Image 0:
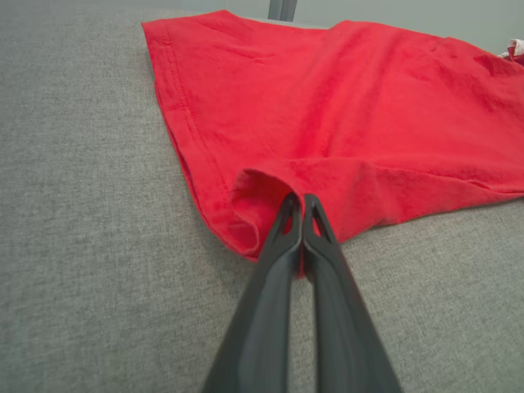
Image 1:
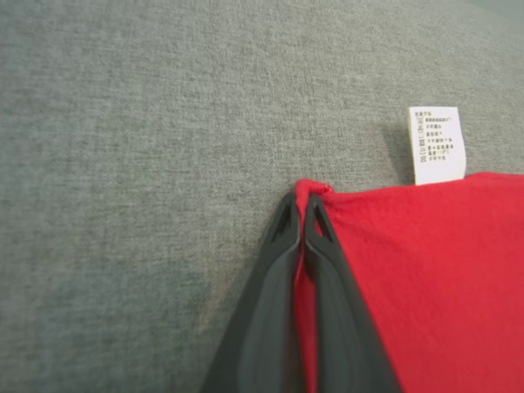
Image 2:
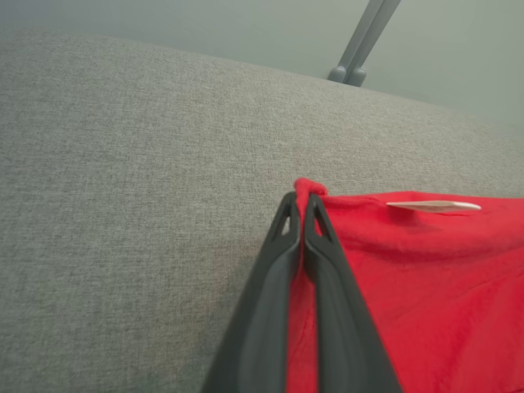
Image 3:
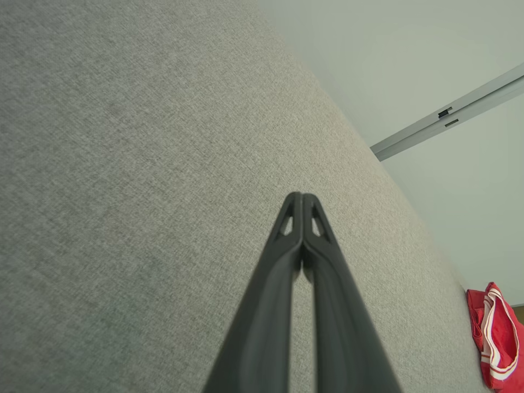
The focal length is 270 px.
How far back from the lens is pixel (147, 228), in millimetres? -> 148 mm.
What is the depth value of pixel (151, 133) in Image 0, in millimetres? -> 171 mm.
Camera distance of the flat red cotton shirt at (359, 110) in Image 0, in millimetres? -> 207 mm.
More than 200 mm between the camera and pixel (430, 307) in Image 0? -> Nope.
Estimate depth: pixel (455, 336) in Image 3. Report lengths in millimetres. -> 362 mm.
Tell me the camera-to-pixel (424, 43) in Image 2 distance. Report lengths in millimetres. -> 541 mm.
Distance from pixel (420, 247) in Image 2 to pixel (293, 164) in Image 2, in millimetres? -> 105 mm.
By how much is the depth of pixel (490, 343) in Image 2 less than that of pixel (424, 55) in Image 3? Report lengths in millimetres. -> 392 mm.
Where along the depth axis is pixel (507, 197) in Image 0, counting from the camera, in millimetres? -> 185 mm.
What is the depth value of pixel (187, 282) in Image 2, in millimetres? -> 144 mm.
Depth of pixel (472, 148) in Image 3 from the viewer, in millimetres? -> 647 mm.
